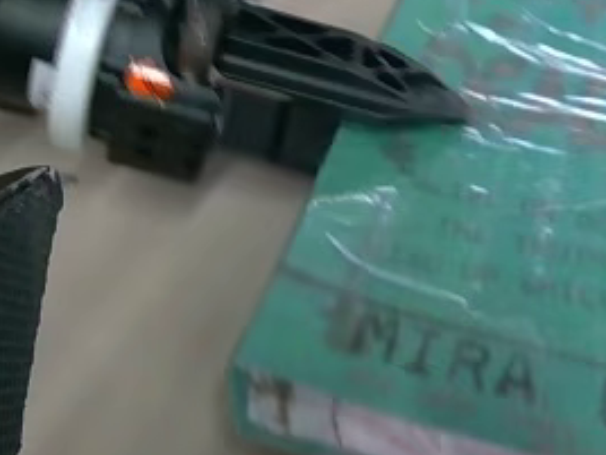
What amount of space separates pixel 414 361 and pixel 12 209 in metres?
0.139

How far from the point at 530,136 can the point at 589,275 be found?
0.049 metres

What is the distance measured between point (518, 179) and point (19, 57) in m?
0.143

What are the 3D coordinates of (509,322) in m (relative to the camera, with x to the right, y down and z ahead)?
(0.050, 0.022, 0.220)

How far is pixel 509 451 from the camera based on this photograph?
0.199m

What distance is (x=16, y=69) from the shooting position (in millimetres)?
246

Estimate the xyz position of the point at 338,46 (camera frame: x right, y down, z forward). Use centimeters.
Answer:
(1.1, -5.4, 26.3)

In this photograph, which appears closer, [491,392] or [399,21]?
[491,392]

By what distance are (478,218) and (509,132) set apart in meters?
0.035

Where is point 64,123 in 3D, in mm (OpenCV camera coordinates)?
(-67, -29, 247)

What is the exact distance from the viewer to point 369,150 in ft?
0.837

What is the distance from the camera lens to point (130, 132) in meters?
0.257

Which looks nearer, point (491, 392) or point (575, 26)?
point (491, 392)

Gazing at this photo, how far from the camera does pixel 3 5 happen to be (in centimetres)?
24.0

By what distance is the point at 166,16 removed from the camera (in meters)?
0.245

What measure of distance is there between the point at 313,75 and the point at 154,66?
1.79 inches

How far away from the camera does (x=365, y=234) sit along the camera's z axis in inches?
9.28

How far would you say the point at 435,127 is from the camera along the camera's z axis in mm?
261

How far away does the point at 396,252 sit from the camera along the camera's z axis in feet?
0.762

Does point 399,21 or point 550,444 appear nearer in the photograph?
point 550,444

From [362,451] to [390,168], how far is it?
7.8 cm
